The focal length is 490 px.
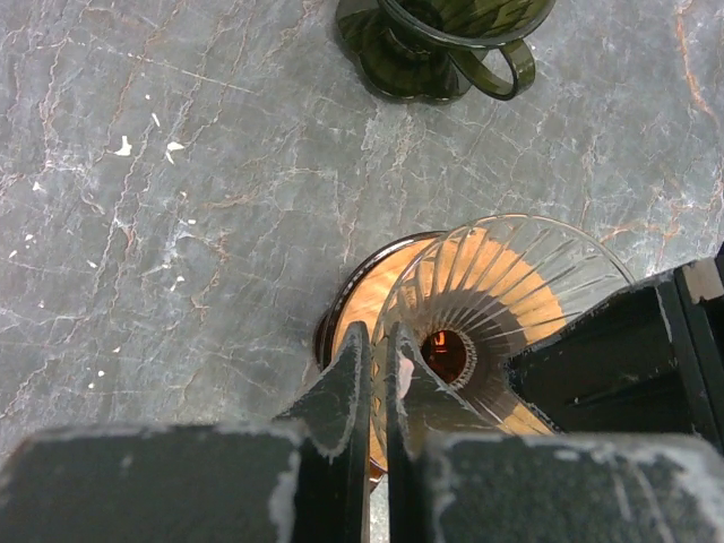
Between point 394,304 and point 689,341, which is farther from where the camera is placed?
point 394,304

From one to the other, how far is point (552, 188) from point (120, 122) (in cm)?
25.9

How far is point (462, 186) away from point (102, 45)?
0.707 feet

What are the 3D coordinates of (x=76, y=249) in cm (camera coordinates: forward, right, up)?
(25.7, -14.6, 1.1)

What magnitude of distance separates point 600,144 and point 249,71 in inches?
9.11

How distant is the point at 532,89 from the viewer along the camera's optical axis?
12.50 inches

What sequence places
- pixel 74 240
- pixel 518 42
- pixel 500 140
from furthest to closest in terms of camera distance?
pixel 500 140 > pixel 74 240 > pixel 518 42

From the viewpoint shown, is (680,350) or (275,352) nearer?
(680,350)

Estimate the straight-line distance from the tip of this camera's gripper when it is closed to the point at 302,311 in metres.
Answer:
0.13

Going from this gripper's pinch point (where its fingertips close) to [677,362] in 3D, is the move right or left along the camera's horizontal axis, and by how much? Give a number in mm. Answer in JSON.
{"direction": "right", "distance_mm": 67}

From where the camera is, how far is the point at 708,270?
0.10 metres

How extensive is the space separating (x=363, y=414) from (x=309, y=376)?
197 mm

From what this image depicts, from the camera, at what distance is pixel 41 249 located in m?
0.26

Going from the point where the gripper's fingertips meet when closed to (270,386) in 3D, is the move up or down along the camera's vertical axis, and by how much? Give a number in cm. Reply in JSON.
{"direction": "down", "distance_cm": 4.4}

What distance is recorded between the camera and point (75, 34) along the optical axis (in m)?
0.27

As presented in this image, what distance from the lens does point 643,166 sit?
0.33 m

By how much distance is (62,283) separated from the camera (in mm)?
255

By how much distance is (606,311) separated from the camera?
5.35 inches

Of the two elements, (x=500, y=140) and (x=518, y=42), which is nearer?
(x=518, y=42)

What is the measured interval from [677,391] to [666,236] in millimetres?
250

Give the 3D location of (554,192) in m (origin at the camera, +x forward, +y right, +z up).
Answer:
(0.313, 0.126, 0.051)

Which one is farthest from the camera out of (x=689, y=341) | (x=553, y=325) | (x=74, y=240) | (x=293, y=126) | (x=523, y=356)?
(x=293, y=126)

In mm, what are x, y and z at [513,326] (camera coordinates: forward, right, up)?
(198, 62, -23)

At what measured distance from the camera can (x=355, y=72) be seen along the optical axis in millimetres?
295

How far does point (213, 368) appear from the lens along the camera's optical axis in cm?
26.5

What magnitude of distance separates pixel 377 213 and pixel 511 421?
5.73 inches

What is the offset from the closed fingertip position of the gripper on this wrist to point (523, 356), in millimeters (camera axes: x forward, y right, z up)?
(25, 53, -12)
